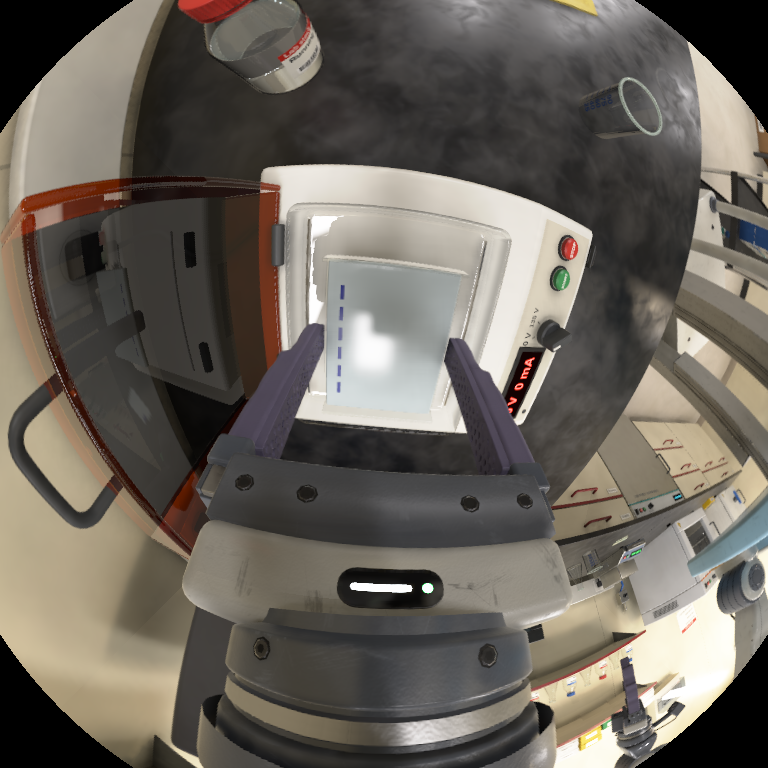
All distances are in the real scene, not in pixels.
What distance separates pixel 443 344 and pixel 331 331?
0.066m

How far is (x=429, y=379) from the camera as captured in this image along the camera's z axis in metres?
0.173

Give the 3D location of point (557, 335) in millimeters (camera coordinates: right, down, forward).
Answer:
(145, -40, 197)

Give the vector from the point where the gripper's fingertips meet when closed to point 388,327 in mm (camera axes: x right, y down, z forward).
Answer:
(1, -6, -13)

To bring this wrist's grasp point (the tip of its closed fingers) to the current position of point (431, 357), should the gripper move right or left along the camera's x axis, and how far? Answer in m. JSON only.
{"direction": "right", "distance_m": 0.027}

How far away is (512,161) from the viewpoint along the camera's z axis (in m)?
0.170

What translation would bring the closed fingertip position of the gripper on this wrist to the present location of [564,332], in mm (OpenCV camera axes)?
(150, -18, 29)

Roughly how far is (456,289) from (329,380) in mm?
95

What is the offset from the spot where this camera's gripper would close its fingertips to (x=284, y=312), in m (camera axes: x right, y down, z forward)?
(-0.077, -0.029, 0.031)

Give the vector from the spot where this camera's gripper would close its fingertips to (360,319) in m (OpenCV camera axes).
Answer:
(-0.014, -0.011, -0.015)

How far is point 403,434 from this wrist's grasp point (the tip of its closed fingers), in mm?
205

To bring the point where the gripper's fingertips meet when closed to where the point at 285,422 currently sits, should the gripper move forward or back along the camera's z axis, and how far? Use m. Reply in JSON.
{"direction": "back", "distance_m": 0.068}

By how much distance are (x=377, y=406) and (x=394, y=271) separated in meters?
0.089

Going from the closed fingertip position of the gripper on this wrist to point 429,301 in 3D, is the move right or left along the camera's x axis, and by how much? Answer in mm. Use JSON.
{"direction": "right", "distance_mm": 23}

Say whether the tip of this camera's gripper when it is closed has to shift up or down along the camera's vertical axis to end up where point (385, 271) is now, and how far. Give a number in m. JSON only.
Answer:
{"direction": "up", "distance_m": 0.033}

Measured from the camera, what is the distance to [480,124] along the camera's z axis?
0.153m

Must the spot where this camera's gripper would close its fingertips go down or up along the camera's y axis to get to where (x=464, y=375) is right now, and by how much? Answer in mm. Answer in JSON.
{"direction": "down", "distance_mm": 21}

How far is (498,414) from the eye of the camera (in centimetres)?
10.3

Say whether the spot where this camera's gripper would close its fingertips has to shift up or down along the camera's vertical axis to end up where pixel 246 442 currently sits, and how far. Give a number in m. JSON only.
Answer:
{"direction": "down", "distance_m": 0.043}

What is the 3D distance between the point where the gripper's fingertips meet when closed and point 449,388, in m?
0.086
